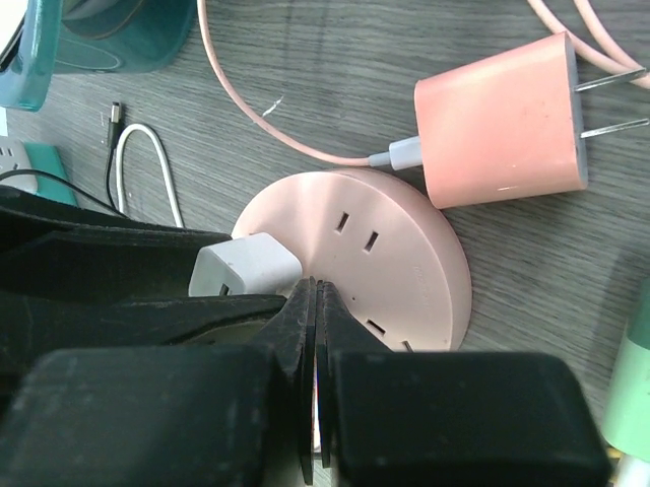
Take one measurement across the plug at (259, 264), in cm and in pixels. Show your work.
Real span ~ 3.7 cm
Edges: (195, 265), (300, 264)
Span in pixels = sqrt((300 - 195)**2 + (265 - 264)**2) = 105 px
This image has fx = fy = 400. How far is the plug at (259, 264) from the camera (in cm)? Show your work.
Depth = focal length * real span / span in pixels = 400 * 3.7 / 105 = 14.1 cm
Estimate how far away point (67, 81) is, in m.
0.339
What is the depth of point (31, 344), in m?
0.063
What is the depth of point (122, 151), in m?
0.296
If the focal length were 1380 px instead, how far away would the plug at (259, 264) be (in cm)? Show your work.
Depth = focal length * real span / span in pixels = 1380 * 3.7 / 105 = 48.6 cm
